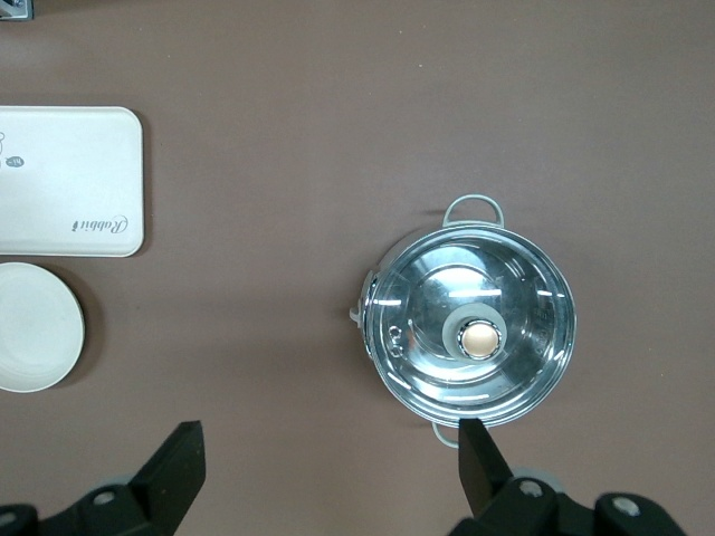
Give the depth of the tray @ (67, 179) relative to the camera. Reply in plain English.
About 64.5 centimetres.
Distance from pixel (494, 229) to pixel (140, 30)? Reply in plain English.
roughly 57.9 centimetres
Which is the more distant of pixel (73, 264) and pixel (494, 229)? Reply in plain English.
Pixel (73, 264), it's more distant.
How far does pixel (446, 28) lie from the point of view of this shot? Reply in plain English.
It's roughly 60.4 centimetres from the lens.
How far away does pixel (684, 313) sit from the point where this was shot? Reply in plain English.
That's 61.8 centimetres.
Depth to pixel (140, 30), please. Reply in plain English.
62.6 centimetres.
